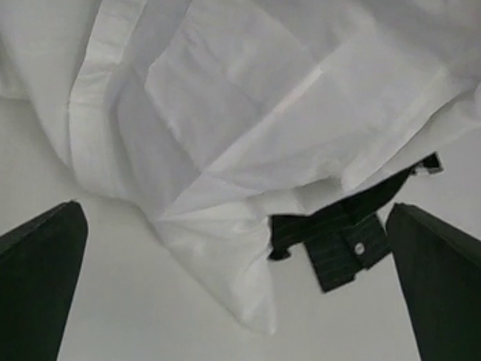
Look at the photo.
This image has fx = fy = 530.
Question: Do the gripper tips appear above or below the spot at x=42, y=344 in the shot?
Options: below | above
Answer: above

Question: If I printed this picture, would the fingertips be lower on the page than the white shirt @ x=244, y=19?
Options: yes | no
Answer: yes

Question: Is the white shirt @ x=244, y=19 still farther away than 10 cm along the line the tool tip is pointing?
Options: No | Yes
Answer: Yes

